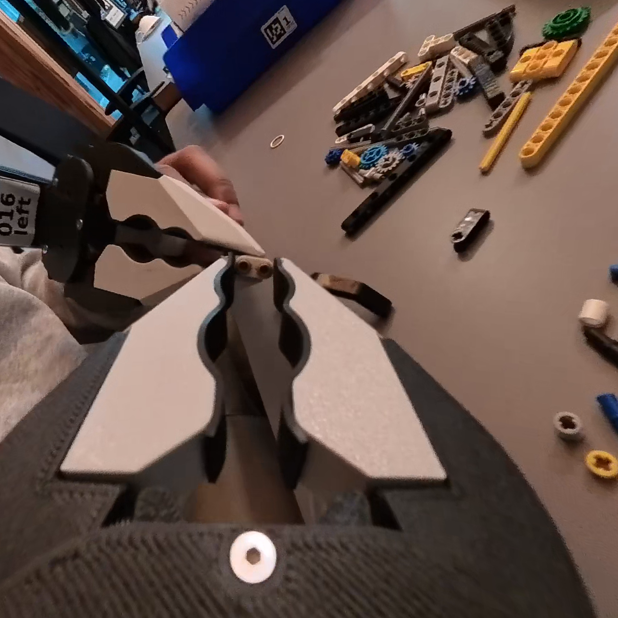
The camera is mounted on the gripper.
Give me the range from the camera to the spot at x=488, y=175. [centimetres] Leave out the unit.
22.1
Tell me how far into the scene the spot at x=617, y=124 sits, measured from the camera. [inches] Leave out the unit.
7.8
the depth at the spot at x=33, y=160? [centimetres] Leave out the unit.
359.9
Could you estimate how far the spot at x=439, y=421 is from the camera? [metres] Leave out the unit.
0.078
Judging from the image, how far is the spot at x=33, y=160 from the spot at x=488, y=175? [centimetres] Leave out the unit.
477.4
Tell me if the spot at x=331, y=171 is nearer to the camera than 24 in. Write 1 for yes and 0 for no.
1
